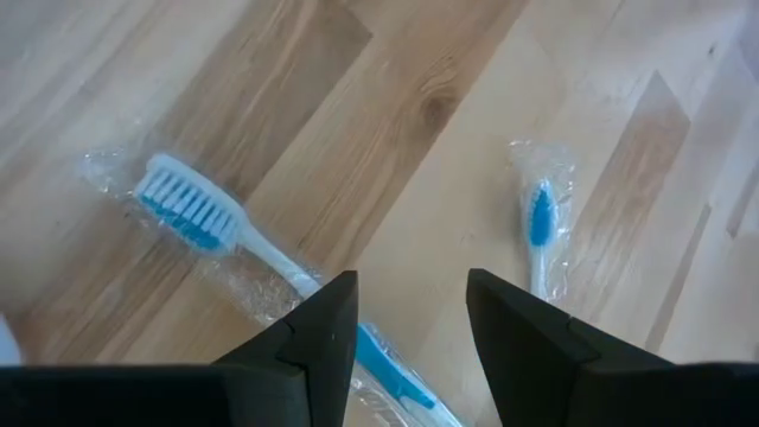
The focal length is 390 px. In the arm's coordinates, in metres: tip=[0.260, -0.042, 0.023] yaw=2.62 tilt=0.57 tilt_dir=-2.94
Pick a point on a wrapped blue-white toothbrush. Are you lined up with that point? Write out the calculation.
Wrapped blue-white toothbrush: pixel (196, 214)
Going straight down, the gripper lands at: (366, 269)
Gap right in the image ≈ -0.058 m
Gap up in the image ≈ 0.020 m
Image right, in the arm's axes = (cos(yaw), sin(yaw)) = (cos(2.62), sin(2.62)) = (-0.867, 0.498)
Image up, in the arm's axes = (-sin(yaw), cos(yaw)) = (-0.498, -0.867)
Move = gap right × image right + gap up × image up = -0.058 × (-0.867, 0.498) + 0.020 × (-0.498, -0.867) = (0.040, -0.046) m
Target = tip + move = (0.260, -0.042) + (0.040, -0.046) = (0.300, -0.088) m
Length of the move = √(0.040² + (-0.046)²) = 0.061 m
Lined up (within 0.02 m)? 0.061 ≥ 0.02, so no
